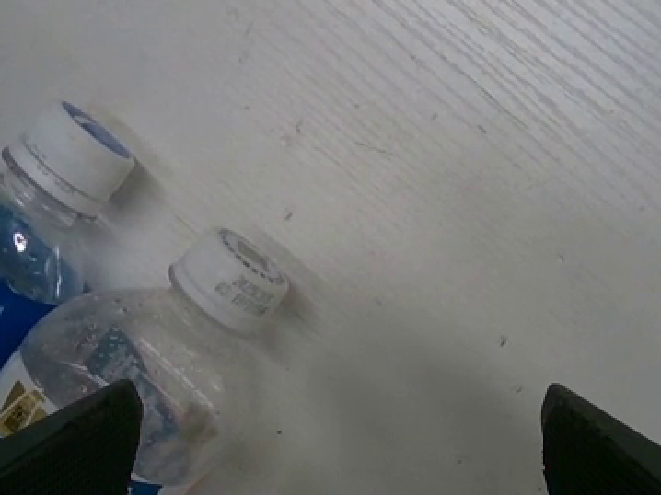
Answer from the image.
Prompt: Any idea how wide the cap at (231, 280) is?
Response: 29mm

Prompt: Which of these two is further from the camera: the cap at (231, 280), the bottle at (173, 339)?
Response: the bottle

